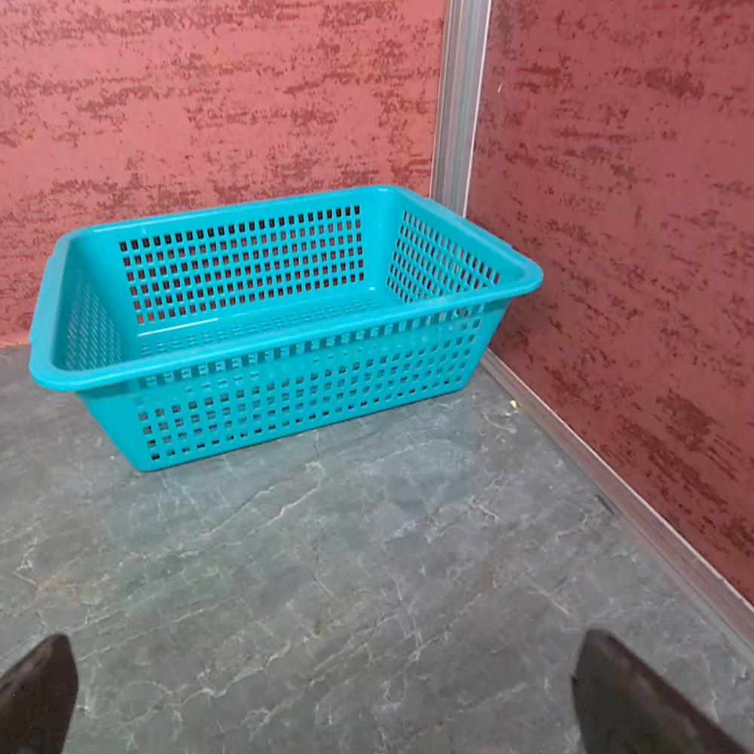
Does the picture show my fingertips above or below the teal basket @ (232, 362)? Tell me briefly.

In the picture, the fingertips are below the teal basket @ (232, 362).

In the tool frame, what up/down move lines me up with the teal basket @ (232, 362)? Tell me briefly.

You'd move 48 mm down.

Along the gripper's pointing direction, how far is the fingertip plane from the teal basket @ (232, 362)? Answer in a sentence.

Depth-wise, along the approach, the teal basket lies in front of the fingers by 228 mm.

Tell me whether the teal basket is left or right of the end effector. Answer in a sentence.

With the gripper as reference, the teal basket sits to the left.

